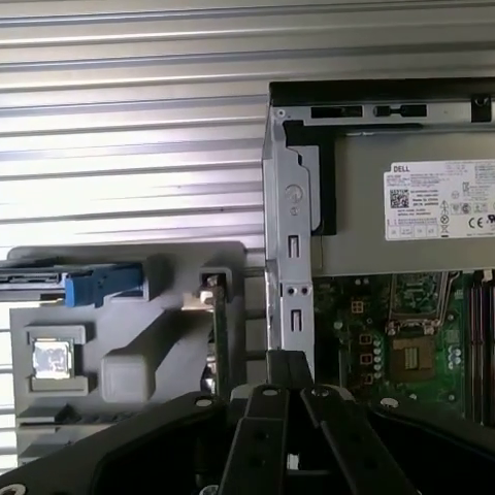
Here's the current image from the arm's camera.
Quick check: width of the processor chip at [52, 353]?
Answer: 3.6 cm
camera to the processor chip at [52, 353] distance pls
Answer: 36.1 cm
